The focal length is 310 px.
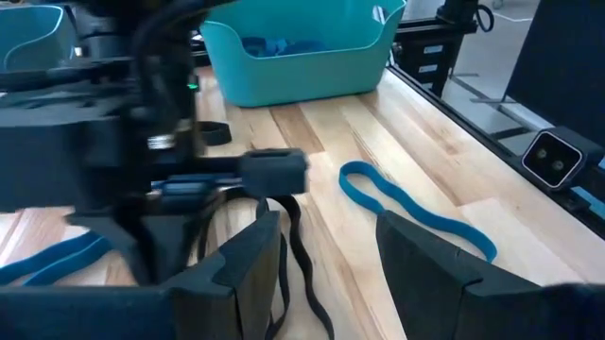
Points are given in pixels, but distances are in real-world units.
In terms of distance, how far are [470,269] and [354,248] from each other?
0.20 metres

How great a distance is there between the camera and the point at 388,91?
470mm

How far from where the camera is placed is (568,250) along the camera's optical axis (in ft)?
0.82

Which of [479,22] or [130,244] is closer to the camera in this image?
[130,244]

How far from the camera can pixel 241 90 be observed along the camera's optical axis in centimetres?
40.7

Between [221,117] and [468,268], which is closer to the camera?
[468,268]

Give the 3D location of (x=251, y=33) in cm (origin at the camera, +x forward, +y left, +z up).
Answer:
(52.1, 9.0, 23.8)

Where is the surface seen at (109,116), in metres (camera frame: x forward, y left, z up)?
(0.102, 0.066, 0.019)

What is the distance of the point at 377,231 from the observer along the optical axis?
10.7cm

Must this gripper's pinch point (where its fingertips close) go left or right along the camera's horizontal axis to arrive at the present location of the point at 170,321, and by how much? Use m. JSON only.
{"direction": "left", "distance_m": 0.026}

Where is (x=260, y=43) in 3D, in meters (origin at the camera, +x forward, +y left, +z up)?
(0.526, 0.076, 0.222)

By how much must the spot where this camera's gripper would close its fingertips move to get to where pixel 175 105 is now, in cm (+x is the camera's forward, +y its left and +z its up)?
(3.9, 7.3, 5.2)

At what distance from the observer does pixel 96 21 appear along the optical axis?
0.14 meters

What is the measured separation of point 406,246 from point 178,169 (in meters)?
0.13

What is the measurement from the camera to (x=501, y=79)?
2.44 meters

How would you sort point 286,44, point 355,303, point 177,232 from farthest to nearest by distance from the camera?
point 286,44 > point 355,303 > point 177,232

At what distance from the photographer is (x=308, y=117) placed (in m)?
0.41

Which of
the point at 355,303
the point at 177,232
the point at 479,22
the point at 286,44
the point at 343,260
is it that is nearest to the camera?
the point at 177,232

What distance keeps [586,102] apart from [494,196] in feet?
6.49

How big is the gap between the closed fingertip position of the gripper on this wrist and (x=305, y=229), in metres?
0.17

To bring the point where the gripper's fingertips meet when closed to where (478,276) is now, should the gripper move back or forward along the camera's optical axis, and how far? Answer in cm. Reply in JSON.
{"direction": "back", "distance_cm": 4.8}

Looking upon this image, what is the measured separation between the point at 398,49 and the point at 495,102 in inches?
76.36

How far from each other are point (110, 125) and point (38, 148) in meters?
0.02

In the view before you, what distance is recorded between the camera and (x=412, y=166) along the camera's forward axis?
1.098 ft

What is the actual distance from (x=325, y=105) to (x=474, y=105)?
2.09m

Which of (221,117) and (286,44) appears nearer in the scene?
(221,117)

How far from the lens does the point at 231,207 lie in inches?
11.54
